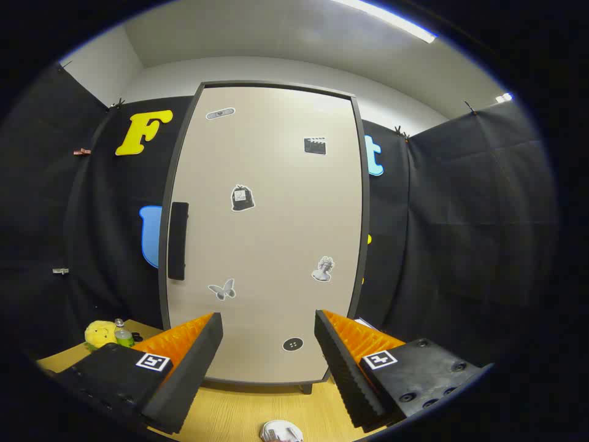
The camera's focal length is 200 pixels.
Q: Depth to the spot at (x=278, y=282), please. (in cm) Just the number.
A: 33.3
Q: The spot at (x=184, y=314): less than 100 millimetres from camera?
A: No.
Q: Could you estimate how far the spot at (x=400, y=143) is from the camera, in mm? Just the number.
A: 978
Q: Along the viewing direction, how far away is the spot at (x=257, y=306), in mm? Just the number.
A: 327
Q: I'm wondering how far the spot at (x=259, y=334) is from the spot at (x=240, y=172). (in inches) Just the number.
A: 13.8
